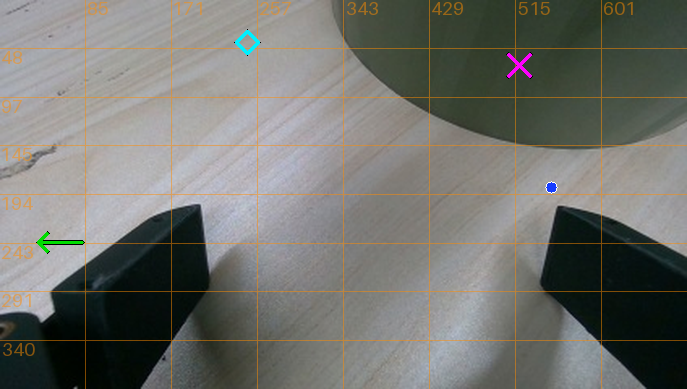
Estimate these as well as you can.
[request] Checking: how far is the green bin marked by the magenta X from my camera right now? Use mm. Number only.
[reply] 94
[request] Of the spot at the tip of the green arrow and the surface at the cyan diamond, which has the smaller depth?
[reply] spot at the tip of the green arrow
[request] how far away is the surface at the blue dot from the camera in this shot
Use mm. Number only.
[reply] 113
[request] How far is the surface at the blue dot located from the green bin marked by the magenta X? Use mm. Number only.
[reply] 43
